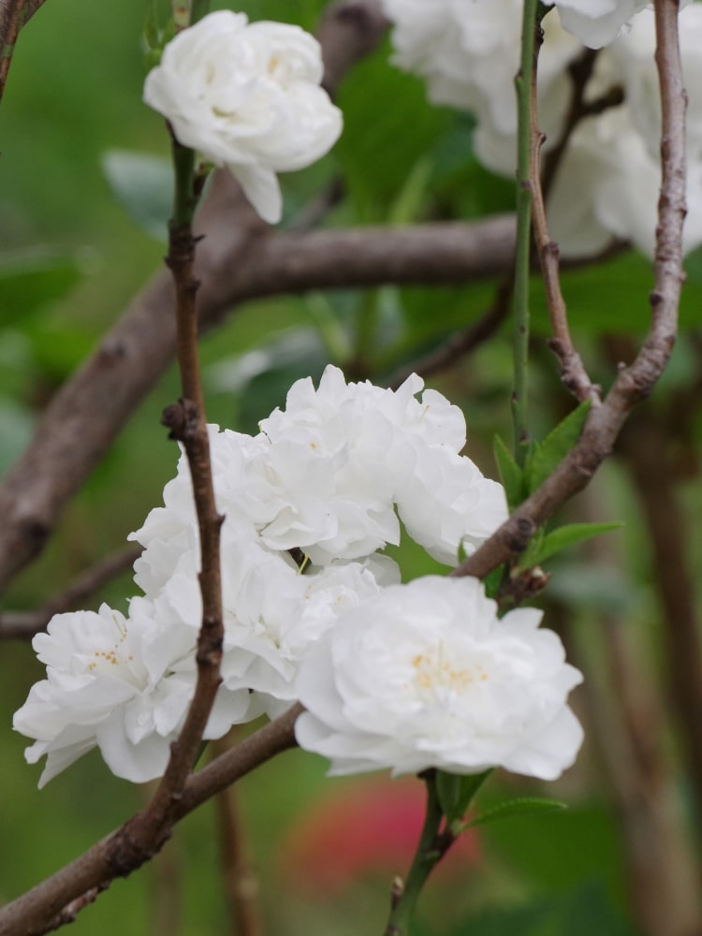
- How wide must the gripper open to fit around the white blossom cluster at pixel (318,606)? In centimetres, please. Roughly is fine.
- around 8 cm
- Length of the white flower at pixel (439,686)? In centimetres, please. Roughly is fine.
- around 4 cm
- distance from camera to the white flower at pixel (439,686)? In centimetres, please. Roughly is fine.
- around 30 cm
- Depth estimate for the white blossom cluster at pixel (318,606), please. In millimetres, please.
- around 326 mm
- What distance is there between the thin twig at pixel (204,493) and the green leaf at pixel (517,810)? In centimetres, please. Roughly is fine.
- around 8 cm
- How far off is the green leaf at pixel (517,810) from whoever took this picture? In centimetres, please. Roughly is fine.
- around 33 cm
